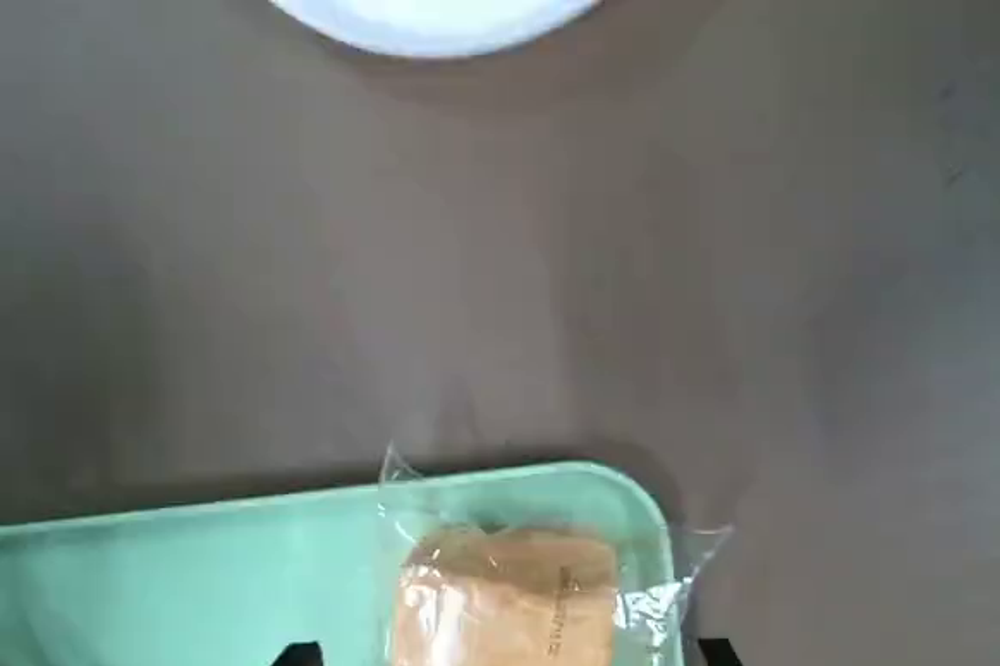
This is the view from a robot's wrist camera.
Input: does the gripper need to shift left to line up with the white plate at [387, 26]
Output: yes
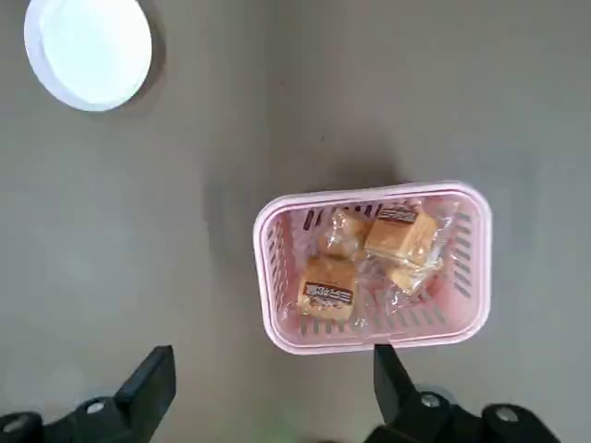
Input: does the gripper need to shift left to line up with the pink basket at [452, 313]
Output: no
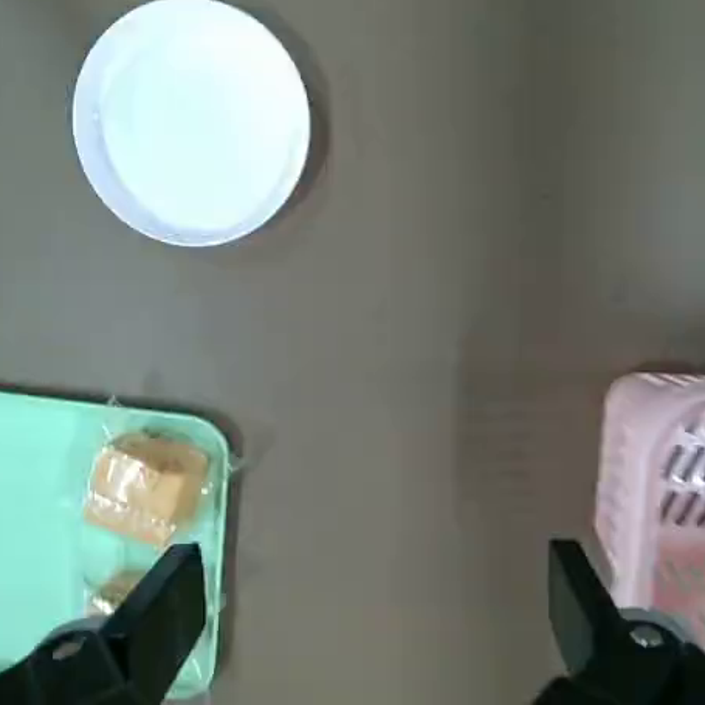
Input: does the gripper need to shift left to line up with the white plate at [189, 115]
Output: yes
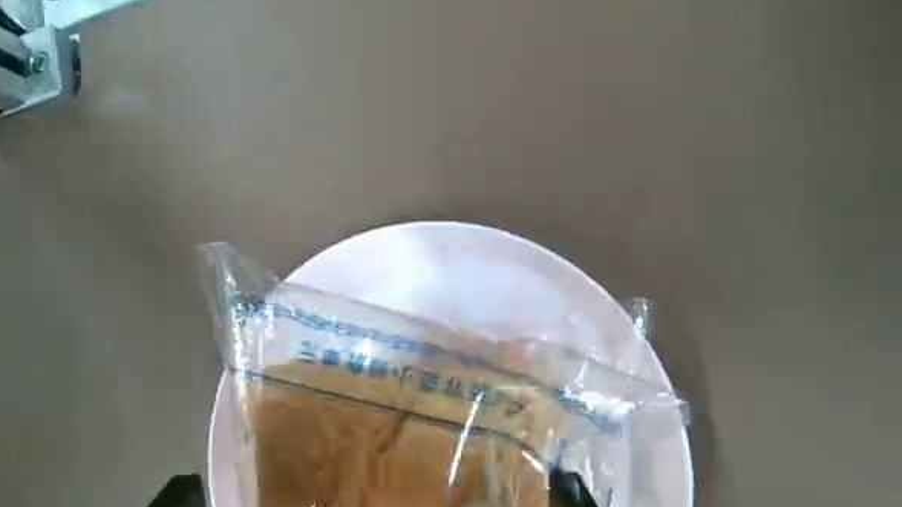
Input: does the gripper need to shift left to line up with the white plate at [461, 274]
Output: no
